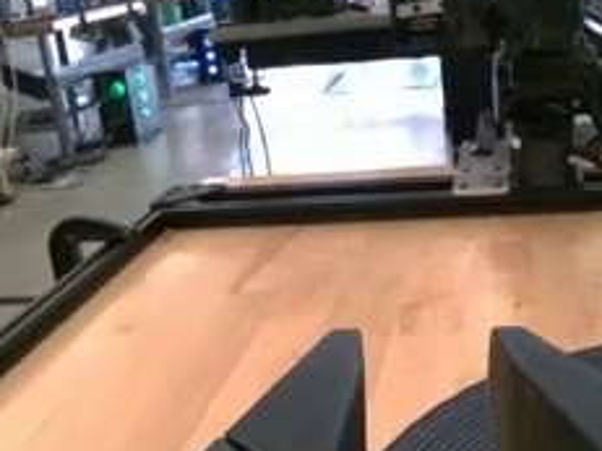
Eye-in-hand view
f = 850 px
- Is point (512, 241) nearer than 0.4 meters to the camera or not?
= No.
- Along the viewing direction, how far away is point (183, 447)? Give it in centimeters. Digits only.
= 45.9
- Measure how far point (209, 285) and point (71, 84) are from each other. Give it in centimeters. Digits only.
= 470.3
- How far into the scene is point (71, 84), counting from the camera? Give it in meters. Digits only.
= 5.110
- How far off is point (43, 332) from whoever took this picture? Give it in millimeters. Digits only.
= 622
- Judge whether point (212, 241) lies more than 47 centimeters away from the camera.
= Yes.
